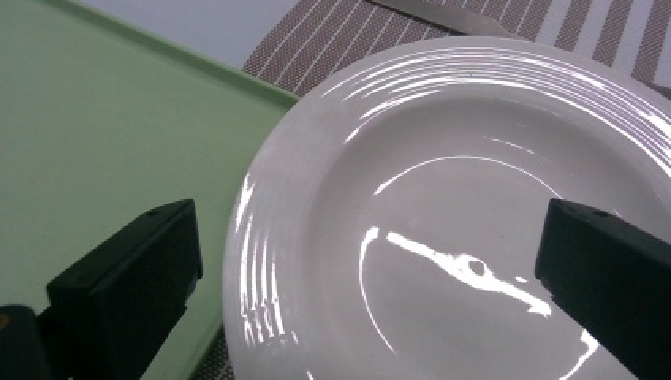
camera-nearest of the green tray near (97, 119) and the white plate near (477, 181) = The white plate
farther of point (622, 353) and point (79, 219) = Point (79, 219)
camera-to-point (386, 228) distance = 16.4cm
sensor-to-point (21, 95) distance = 21.2cm
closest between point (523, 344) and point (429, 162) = Point (523, 344)
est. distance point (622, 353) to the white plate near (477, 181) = 10.8cm
